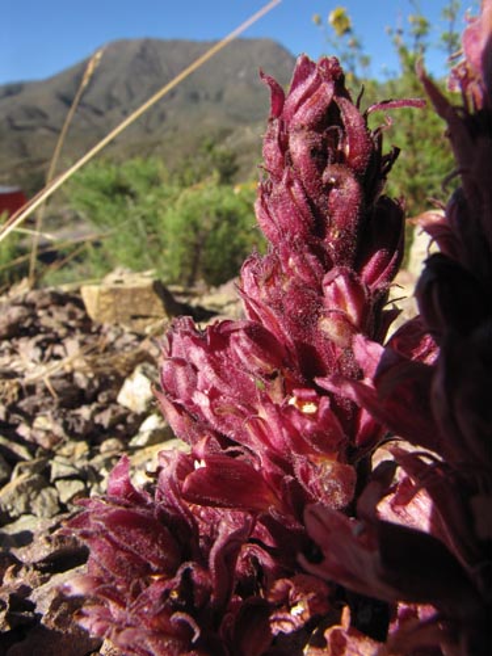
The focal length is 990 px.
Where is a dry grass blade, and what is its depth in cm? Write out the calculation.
Pixel: (58, 156)
Endpoints: (29, 285), (97, 51)
Apparent size = sqrt((97 - 29)**2 + (285 - 51)**2) = 244 px
Real size ~ 20.0 cm
Distance = focal length * real size / apparent size = 990 * 20.0 / 244 = 81.1 cm
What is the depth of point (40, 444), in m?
0.717
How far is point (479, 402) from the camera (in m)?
0.435
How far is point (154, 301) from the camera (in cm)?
99.8
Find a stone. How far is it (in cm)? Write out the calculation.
Pixel: (130, 301)
Endpoints: (82, 297), (180, 306)
Apparent size = sqrt((180 - 82)**2 + (306 - 297)**2) = 98 px
Real size ~ 9.9 cm
Distance = focal length * real size / apparent size = 990 * 9.9 / 98 = 100.0 cm
